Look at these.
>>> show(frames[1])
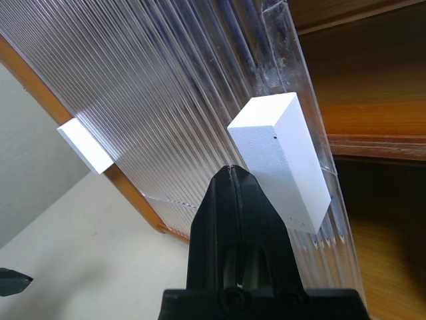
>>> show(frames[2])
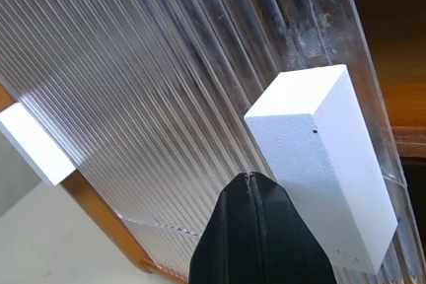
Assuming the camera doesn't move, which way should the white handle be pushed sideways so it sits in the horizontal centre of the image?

left

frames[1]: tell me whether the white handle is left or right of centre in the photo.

right

